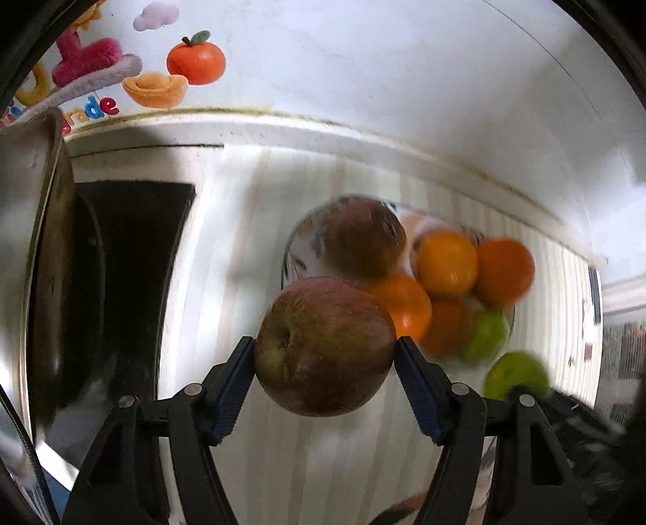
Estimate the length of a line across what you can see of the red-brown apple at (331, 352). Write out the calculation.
Physical size ≈ 5.4 cm
Edges: (263, 318), (384, 379)
Apparent size = √((384 - 263)² + (379 - 318)²) = 136 px
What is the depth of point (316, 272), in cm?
22.2
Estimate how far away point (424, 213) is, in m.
0.237
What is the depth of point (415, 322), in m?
0.179
